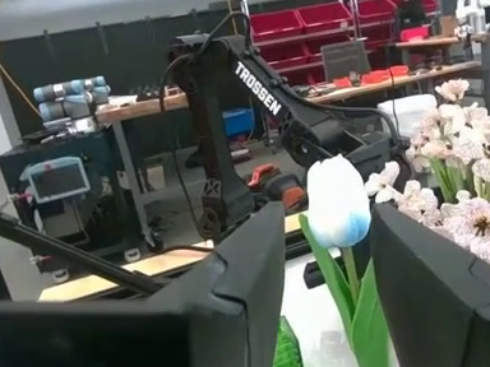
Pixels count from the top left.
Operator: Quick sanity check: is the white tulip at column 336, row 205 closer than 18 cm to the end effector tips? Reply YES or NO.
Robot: YES
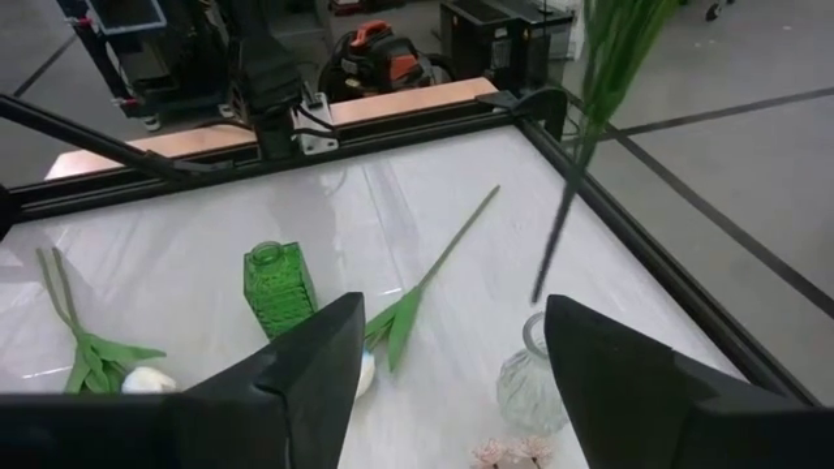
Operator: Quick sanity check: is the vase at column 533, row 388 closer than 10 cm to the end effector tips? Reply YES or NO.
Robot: NO
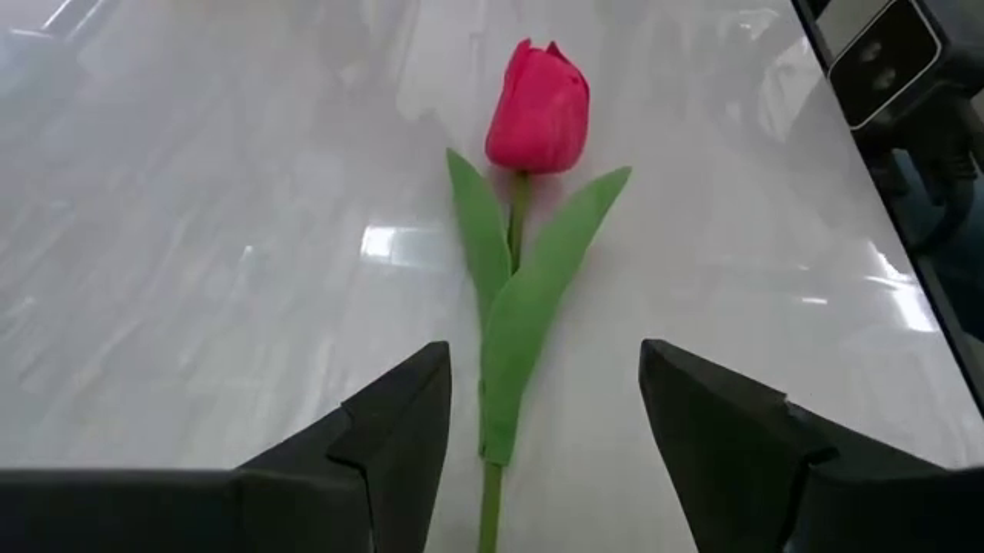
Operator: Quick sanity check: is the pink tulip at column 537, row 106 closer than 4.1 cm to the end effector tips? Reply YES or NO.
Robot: NO
